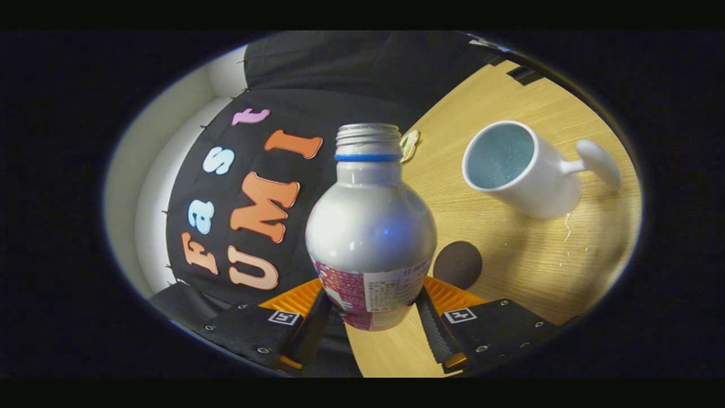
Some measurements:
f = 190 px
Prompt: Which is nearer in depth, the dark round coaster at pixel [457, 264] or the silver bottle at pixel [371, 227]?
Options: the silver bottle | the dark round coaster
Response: the silver bottle

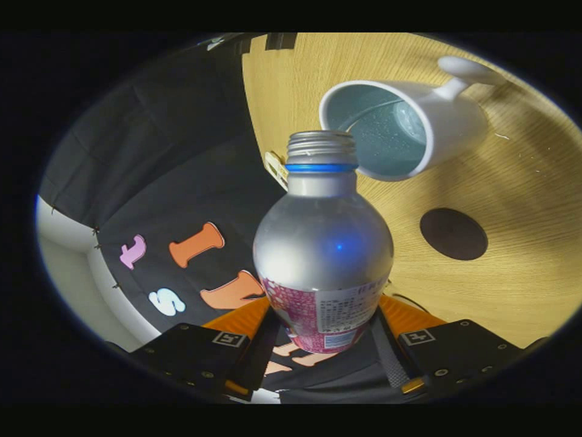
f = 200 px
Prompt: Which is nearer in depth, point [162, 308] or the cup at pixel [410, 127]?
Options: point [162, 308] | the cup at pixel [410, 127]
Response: the cup at pixel [410, 127]

